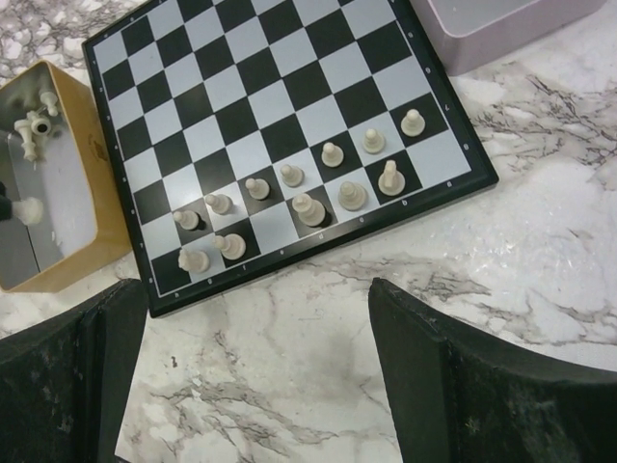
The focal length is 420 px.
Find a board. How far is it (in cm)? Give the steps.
Location: (238, 81)
Opposite edges: (115, 175), (432, 51)
Span in pixels = √((432 − 115)² + (175 − 51)²) = 340 px
Real span ≈ 27.8 cm
Distance from the camera = focal length × real span ÷ span in pixels = 420 × 27.8 ÷ 340 = 34.3 cm
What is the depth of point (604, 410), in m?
0.05
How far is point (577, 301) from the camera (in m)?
0.27
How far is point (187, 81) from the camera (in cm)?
36.3
